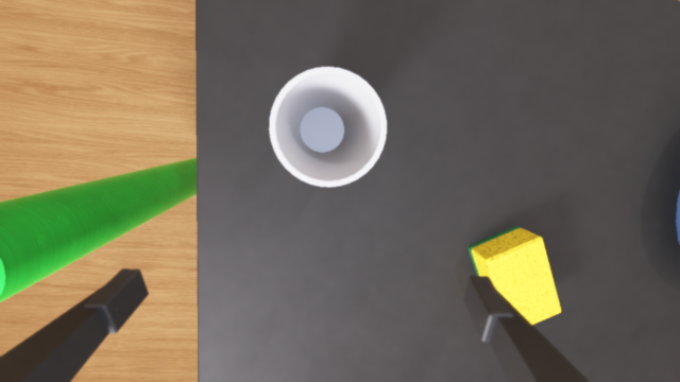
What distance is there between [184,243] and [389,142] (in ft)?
3.365

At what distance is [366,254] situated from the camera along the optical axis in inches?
11.75

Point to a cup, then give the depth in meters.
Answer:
[327, 126], 0.266 meters

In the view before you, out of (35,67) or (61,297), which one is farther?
(61,297)

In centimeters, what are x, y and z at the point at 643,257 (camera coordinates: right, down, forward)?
(34.4, 7.5, 33.2)

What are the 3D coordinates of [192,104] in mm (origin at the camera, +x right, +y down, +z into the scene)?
(-490, -288, 975)

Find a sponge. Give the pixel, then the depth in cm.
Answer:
(519,271), 27.8 cm

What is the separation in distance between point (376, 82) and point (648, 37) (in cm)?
26.9

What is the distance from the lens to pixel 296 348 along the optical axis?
0.313m

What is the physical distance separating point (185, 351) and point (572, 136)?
1.384 metres

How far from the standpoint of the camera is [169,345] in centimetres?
113.9

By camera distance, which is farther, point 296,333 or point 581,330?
point 581,330

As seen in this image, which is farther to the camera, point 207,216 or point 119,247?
point 119,247

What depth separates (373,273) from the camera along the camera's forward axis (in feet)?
0.996

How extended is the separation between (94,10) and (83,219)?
92.5 cm

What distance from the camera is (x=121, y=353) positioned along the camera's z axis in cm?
112.7

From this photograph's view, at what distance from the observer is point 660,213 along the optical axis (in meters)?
0.323

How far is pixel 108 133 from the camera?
968 mm

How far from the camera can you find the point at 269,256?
289 mm
